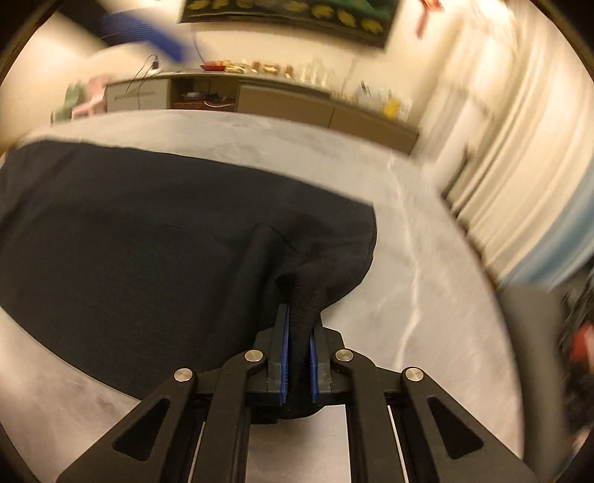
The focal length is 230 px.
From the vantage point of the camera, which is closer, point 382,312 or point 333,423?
point 333,423

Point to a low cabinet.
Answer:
(259, 100)

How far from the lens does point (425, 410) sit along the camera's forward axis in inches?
1.77

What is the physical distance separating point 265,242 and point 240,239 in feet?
0.059

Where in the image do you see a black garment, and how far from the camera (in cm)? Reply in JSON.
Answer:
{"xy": [148, 230], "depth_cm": 14.1}

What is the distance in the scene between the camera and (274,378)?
65 mm

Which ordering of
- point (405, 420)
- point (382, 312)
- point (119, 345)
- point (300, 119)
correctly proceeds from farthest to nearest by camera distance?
point (300, 119) > point (382, 312) > point (119, 345) > point (405, 420)

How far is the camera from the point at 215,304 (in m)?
0.121

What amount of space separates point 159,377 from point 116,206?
0.474ft

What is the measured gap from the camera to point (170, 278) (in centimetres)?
12.4

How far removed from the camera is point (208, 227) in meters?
0.154

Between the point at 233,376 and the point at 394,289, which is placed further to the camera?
the point at 394,289

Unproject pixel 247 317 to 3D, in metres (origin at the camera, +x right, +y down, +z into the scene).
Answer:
(-0.027, 0.035, 0.118)

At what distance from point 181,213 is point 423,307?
0.205m

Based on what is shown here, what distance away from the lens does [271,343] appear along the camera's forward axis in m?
0.083

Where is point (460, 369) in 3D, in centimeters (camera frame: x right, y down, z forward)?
(12.9, 9.2, 12.8)

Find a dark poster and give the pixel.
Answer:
(286, 14)

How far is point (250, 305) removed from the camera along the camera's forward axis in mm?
123

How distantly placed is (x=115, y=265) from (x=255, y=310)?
10.0 cm

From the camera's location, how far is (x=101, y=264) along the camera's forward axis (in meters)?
0.113
